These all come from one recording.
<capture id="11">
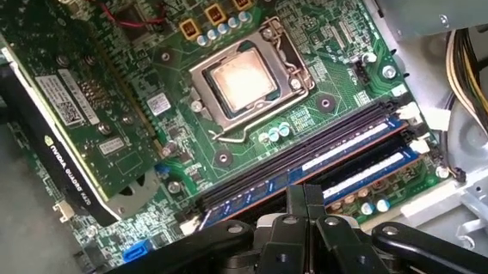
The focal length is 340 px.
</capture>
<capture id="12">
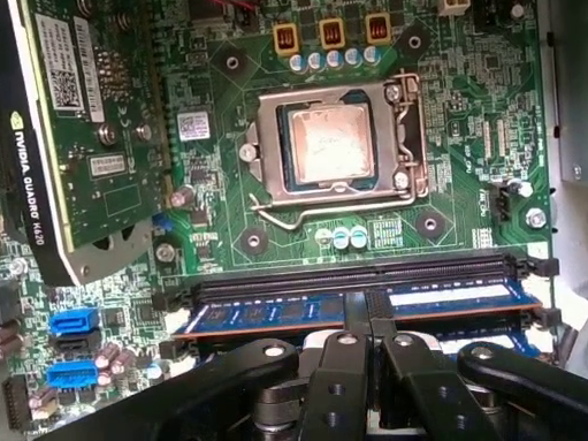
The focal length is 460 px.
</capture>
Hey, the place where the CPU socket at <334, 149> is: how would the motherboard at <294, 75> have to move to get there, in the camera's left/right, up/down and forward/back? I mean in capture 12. right 1.6 centimeters; down 3.1 centimeters; back 0.1 centimeters
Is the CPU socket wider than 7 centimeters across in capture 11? no
